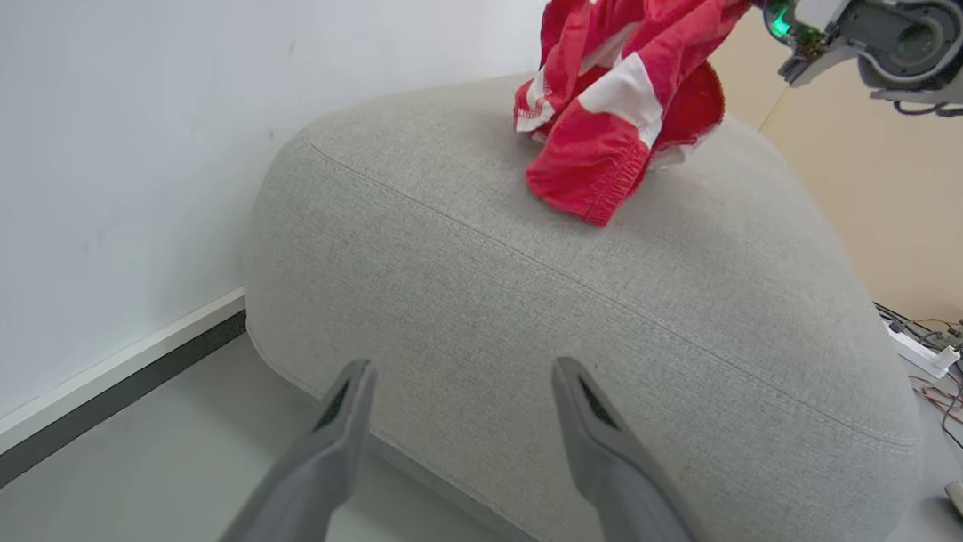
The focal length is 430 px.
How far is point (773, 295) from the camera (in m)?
0.296
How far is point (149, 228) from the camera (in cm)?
40.2
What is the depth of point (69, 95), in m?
0.294
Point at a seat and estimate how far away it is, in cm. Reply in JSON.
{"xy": [595, 352], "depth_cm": 28.0}
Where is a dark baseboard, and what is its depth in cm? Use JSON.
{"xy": [61, 425], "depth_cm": 40.2}
